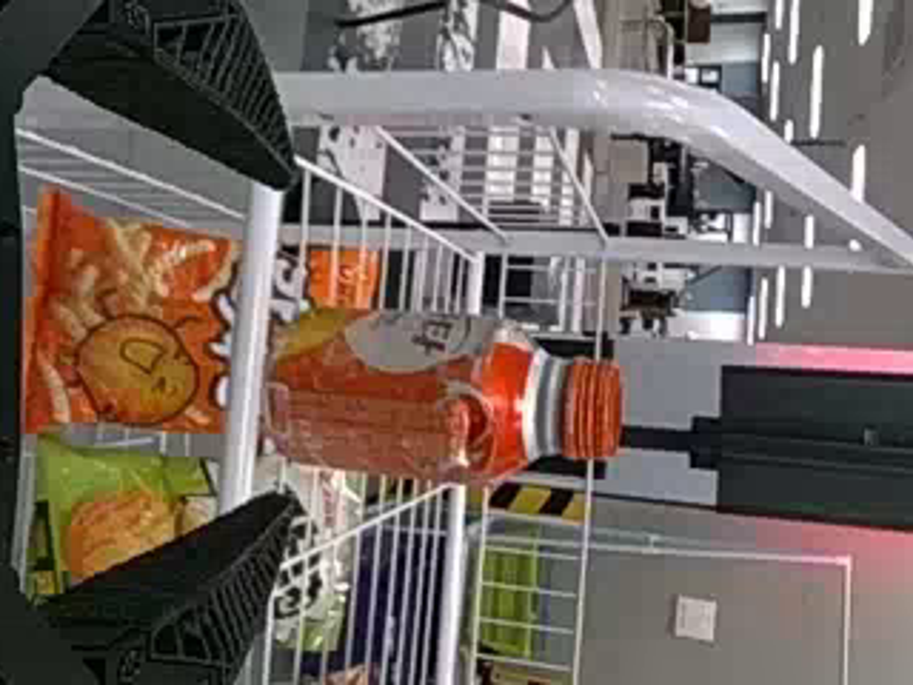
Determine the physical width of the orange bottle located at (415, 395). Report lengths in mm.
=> 59 mm
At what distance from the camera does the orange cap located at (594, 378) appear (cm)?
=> 22.5 cm
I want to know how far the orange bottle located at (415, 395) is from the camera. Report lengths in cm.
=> 21.6 cm
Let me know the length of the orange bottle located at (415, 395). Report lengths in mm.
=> 130 mm
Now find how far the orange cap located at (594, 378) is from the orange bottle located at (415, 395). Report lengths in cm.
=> 6.4 cm
